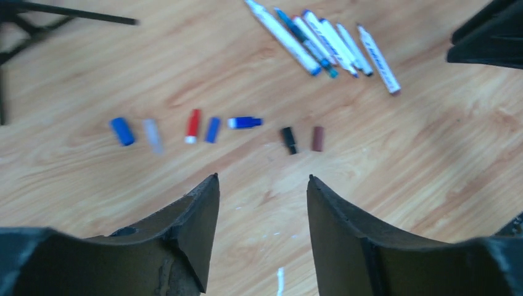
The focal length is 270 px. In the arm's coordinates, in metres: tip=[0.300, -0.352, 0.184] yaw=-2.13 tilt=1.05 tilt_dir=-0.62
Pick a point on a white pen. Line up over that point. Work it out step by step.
White pen: pixel (380, 63)
Going straight down, the gripper lands at: (248, 187)
Offset right in the image ≈ 0.170 m
Offset up in the image ≈ 0.165 m
Image right, in the arm's axes = (cos(yaw), sin(yaw)) = (cos(-2.13), sin(-2.13)) = (-0.531, -0.848)
Image up, in the arm's axes = (-sin(yaw), cos(yaw)) = (0.848, -0.531)
Move = offset right × image right + offset up × image up = 0.170 × (-0.531, -0.848) + 0.165 × (0.848, -0.531) = (0.050, -0.232) m
New position = tip + move = (0.300, -0.352) + (0.050, -0.232) = (0.350, -0.584) m
Length of the move = √(0.050² + (-0.232)²) = 0.237 m
Lined up to begin with (within 0.02 m)? 0.237 ≥ 0.02, so no
